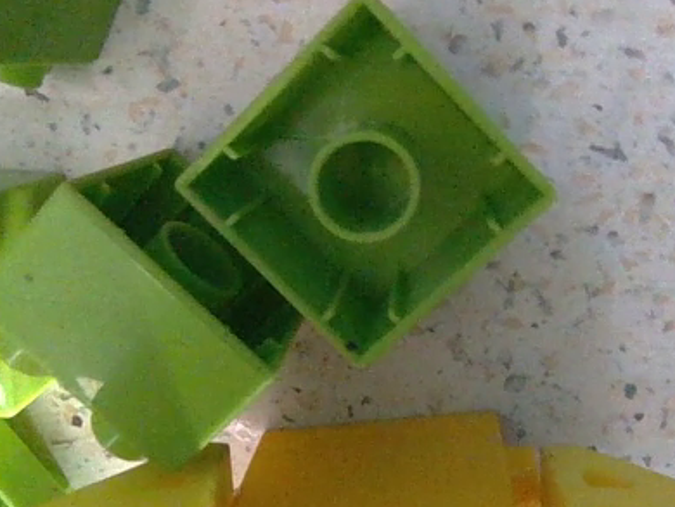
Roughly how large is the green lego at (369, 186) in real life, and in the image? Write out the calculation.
Physical size ~ 3.1 cm
Endpoints: (270, 87), (462, 279)
Size in the image = sqrt((462 - 270)**2 + (279 - 87)**2) = 272 px
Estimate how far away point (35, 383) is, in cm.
9.7
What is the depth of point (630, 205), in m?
0.10
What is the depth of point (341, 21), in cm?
7.4
